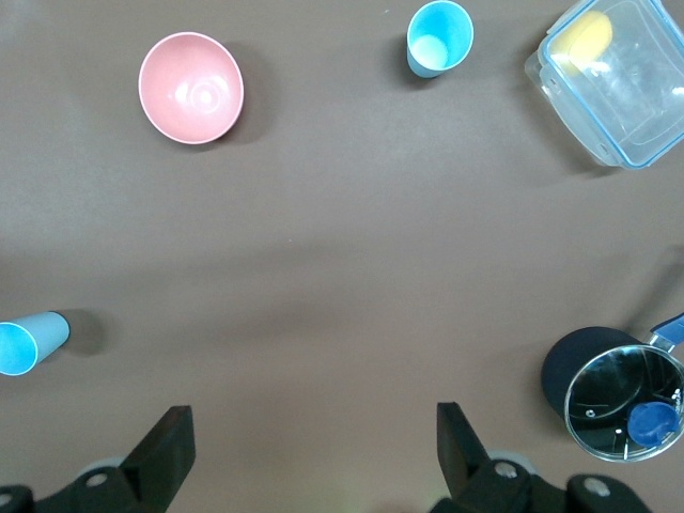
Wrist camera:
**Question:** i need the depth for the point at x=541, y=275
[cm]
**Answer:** 60.8 cm

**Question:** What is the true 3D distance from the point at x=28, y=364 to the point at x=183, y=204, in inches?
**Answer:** 12.1 in

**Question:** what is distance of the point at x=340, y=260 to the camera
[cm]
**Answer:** 61.0 cm

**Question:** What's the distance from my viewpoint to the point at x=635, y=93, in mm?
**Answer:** 512 mm

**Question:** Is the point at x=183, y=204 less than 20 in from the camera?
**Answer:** no

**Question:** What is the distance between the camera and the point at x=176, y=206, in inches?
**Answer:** 23.7 in

